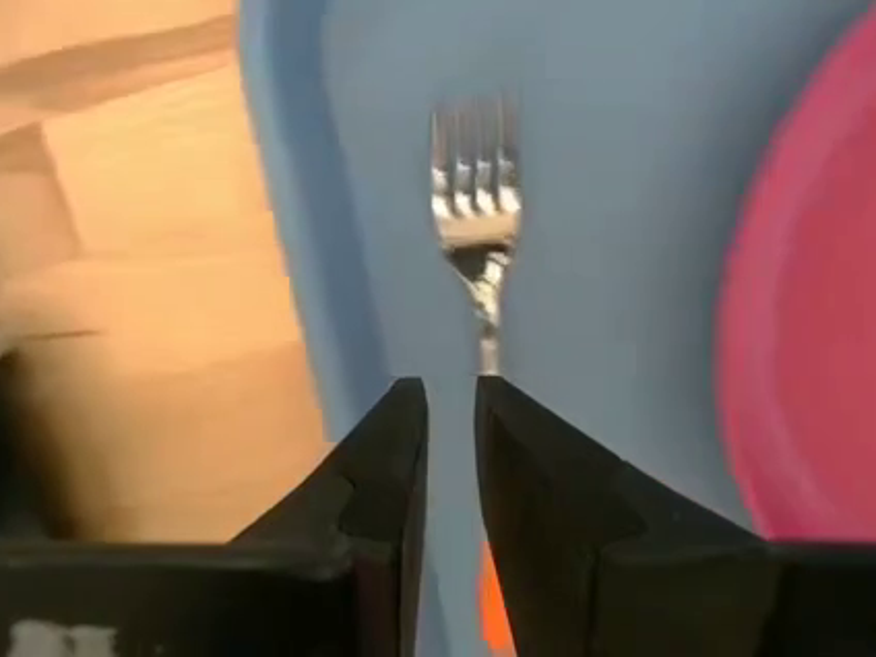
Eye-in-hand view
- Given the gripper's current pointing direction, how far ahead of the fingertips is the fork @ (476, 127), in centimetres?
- 12.6 centimetres.
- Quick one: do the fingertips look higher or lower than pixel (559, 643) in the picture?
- Higher.
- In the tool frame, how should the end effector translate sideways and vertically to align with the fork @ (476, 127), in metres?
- 0.021 metres to the right, 0.032 metres up.
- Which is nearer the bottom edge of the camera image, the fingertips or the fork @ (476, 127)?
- The fingertips.
